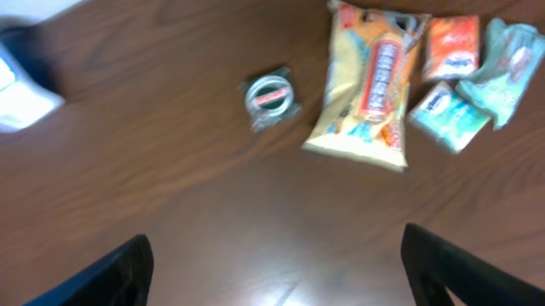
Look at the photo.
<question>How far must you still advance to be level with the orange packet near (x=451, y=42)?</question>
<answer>around 30.1 cm</answer>
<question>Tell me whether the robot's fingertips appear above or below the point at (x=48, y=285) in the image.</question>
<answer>above</answer>
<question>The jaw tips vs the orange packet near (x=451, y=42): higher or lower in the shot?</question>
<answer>lower</answer>
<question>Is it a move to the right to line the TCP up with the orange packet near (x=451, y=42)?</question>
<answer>yep</answer>
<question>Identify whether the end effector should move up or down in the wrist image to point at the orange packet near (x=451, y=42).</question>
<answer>up</answer>
